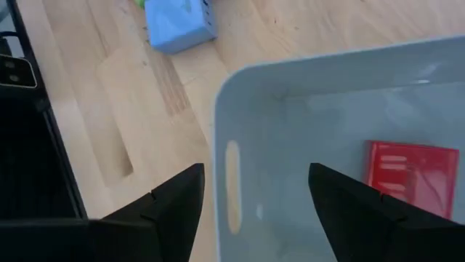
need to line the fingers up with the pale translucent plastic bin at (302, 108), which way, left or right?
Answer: right
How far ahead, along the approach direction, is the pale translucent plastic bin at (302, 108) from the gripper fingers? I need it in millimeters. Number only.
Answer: 97
